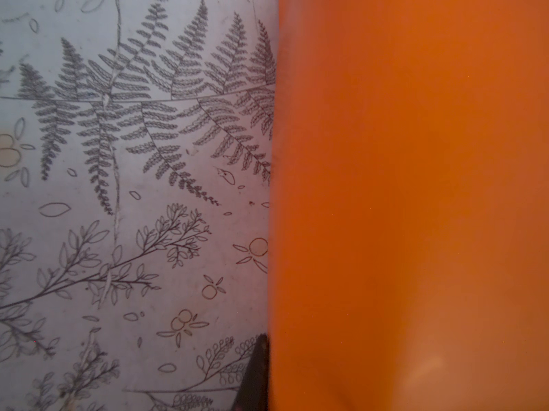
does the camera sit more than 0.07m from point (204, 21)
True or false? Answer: True
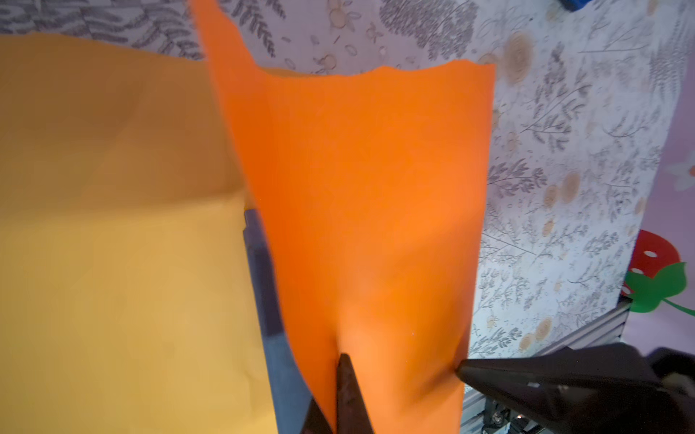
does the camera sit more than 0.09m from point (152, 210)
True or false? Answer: True
